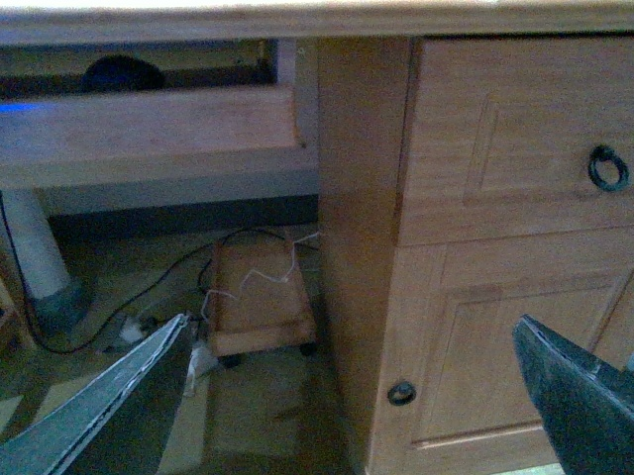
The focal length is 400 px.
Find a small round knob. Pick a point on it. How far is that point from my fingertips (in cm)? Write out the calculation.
Where the fingertips would meet: at (348, 330), depth ≈ 10.0 cm
Small round knob: at (400, 394), depth ≈ 56.0 cm
Forward = object depth − fingertip depth = 56.0 − 10.0 = 46.0 cm
Right of the fingertips ≈ 11.1 cm
Down from the fingertips ≈ 19.4 cm
Straight-line distance = √(forward² + right² + down²) = √(46.0² + 11.1² + 19.4²) = 51.1 cm
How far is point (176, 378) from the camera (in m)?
0.090
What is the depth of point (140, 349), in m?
0.084
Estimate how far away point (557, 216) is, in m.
0.417
